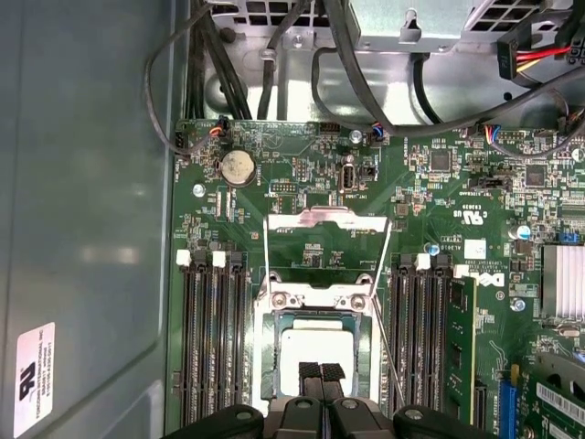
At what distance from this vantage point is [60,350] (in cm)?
12.3

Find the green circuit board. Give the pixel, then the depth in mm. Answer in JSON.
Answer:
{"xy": [302, 182], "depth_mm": 220}

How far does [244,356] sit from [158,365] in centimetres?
5.0

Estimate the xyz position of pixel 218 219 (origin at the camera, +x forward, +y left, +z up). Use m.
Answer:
(0.221, 0.045, 0.003)

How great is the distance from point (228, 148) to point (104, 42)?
8.9 centimetres

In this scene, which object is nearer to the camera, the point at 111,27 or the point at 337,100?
the point at 111,27

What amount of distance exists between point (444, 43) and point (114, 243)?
162 millimetres

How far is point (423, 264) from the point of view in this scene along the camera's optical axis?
0.200 metres

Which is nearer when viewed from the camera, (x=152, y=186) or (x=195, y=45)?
(x=152, y=186)

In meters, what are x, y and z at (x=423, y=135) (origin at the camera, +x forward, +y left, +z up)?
(0.213, -0.077, 0.052)

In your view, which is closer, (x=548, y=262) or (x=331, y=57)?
(x=548, y=262)

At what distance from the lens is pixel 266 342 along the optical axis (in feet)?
0.711

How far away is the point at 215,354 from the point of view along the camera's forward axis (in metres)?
0.216

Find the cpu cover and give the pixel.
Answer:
(324,219)

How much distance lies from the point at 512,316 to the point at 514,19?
17.8cm

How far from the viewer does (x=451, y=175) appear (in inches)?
8.63

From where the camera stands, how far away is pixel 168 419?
0.712ft

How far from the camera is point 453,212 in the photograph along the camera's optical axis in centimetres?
21.9

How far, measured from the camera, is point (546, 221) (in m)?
0.217
